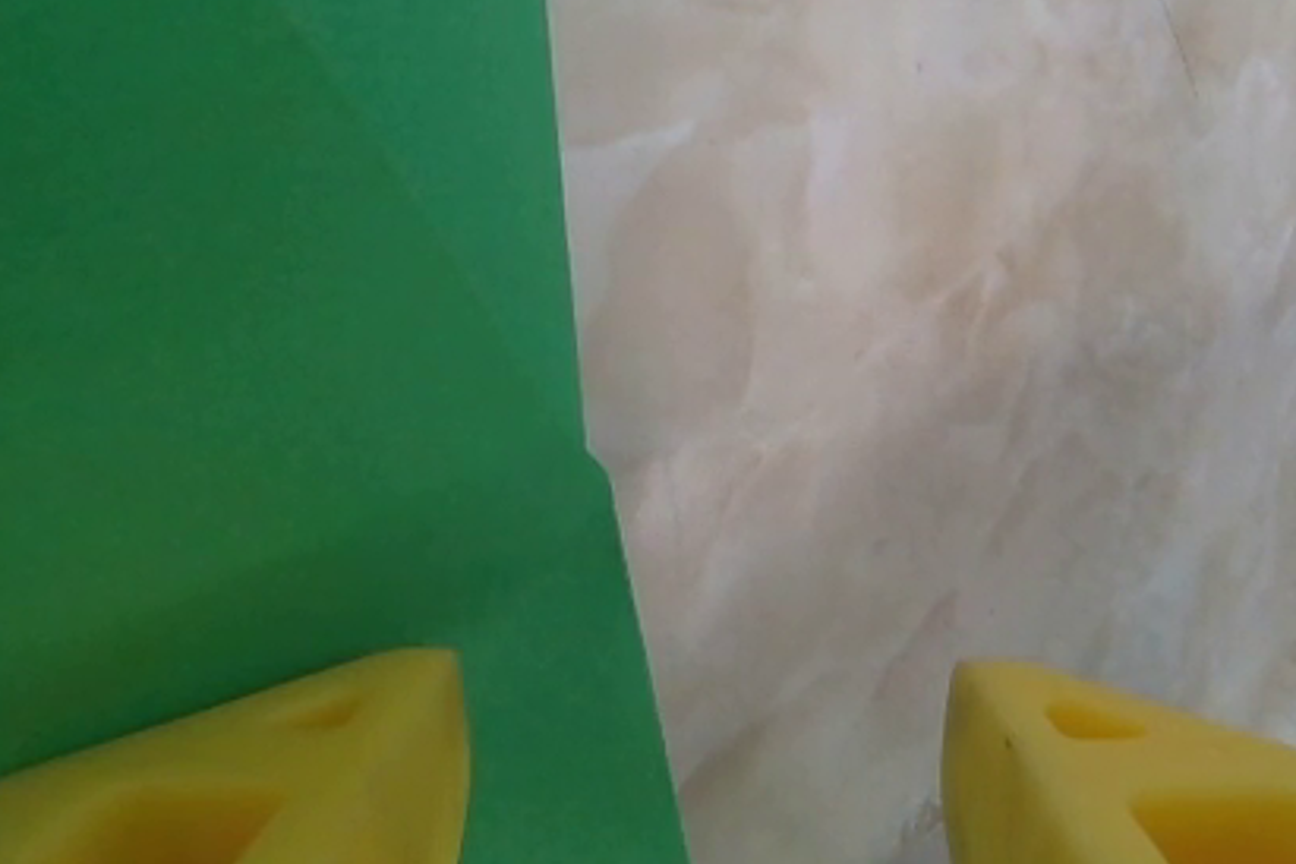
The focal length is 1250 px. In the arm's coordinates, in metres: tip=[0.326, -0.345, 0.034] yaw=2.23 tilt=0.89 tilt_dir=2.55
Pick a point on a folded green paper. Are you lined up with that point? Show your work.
Folded green paper: pixel (118, 219)
Where the gripper would land, going straight down: (592, 660)
Error right in the image ~ -0.035 m
Error up in the image ~ 0.041 m
Image right, in the arm's axes = (cos(yaw), sin(yaw)) = (cos(2.23), sin(2.23)) = (-0.612, 0.790)
Image up, in the arm's axes = (-sin(yaw), cos(yaw)) = (-0.790, -0.612)
Move = error right * image right + error up * image up = -0.035 * (-0.612, 0.790) + 0.041 * (-0.790, -0.612) = (-0.011, -0.053) m
New position = tip + move = (0.326, -0.345) + (-0.011, -0.053) = (0.315, -0.398) m
Distance to move = sqrt((-0.011)**2 + (-0.053)**2) = 0.054 m
Lined up (within 0.02 m)? 0.054 >= 0.02, so no
